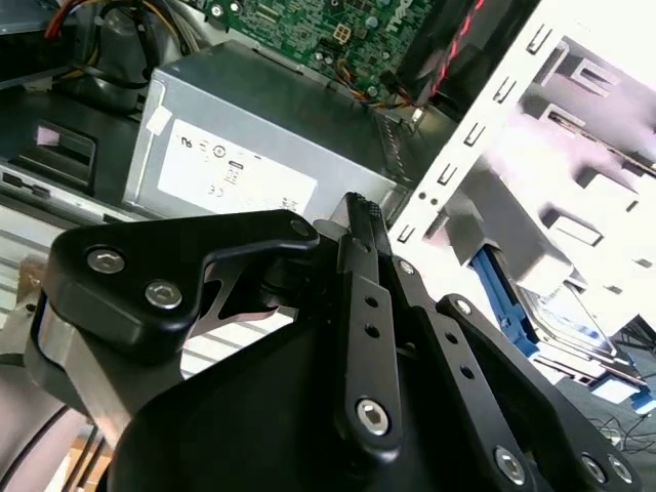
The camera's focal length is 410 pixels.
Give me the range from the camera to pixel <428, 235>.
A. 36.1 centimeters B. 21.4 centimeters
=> A.
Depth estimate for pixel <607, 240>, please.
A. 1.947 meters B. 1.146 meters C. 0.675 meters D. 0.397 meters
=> D.
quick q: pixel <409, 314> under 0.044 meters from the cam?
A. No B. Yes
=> A.
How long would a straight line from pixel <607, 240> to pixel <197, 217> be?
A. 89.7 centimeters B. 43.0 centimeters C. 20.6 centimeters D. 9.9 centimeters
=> B.
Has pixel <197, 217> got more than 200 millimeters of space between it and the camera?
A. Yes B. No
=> B.
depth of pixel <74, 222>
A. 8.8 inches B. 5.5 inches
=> A.
